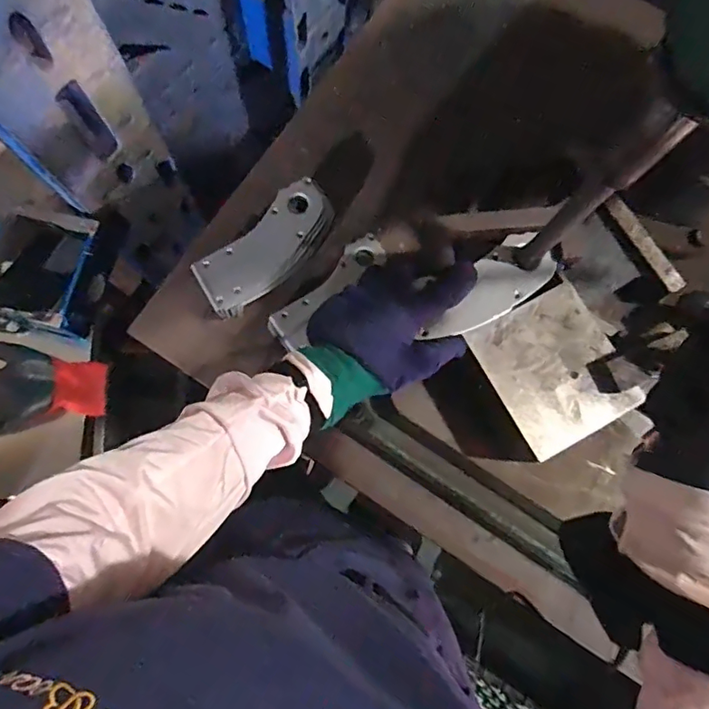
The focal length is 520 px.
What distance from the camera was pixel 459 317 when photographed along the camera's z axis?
18.93 inches

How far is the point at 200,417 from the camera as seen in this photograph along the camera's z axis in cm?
38.4

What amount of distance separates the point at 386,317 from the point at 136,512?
0.261m

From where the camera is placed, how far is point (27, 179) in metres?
0.735

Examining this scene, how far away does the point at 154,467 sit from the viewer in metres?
0.336

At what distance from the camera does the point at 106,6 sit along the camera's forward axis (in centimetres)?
61.7

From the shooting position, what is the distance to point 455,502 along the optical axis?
0.555m

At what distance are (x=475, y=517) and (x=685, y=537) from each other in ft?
1.042

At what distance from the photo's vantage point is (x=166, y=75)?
0.768 metres

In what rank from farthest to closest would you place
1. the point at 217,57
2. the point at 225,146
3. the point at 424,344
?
the point at 225,146 → the point at 217,57 → the point at 424,344

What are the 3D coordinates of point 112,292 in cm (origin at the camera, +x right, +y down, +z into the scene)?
(-34.1, -8.7, 71.6)

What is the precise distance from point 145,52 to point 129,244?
280mm

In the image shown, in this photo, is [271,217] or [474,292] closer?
[474,292]

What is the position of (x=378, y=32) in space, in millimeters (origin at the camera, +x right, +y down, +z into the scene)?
(31, -427, 669)

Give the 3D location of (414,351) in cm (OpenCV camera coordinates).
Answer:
(5.3, -0.3, 47.0)

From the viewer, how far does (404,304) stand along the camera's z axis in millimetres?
476

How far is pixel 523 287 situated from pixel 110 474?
1.243 feet

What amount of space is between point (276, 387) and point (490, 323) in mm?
209

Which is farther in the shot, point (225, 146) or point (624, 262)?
point (225, 146)

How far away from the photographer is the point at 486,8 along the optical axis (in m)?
0.616

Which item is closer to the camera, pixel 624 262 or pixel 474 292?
pixel 474 292

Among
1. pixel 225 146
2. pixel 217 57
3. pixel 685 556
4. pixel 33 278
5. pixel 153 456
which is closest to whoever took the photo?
pixel 685 556

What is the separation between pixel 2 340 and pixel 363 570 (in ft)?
1.952
